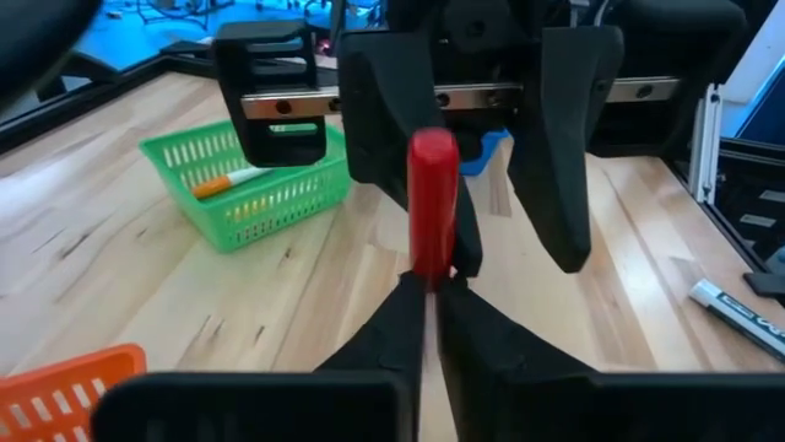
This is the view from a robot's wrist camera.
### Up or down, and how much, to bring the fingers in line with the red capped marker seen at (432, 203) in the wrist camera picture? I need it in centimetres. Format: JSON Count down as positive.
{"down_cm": -3.1}

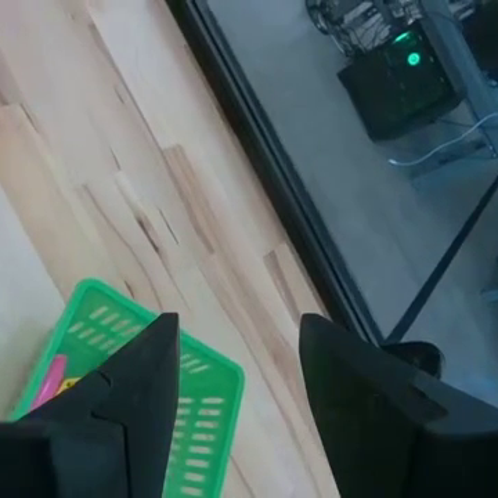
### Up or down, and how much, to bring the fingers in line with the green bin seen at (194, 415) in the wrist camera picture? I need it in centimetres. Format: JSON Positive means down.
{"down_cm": 12.6}

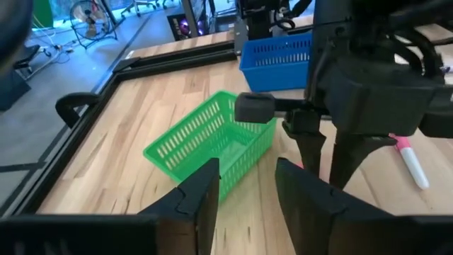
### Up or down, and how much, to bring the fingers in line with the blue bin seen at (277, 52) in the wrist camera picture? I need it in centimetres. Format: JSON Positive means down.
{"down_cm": -4.4}

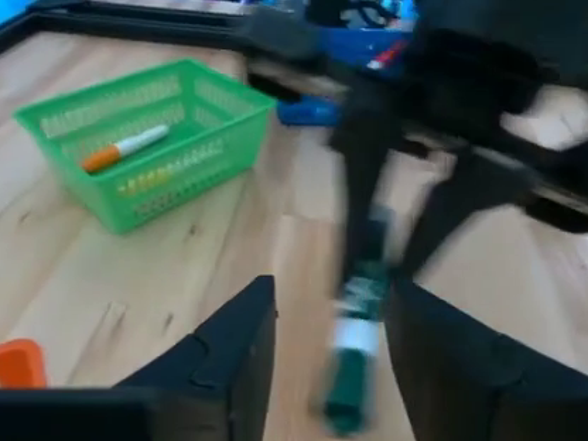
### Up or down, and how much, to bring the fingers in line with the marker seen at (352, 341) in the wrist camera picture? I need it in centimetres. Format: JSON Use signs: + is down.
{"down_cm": 4.1}

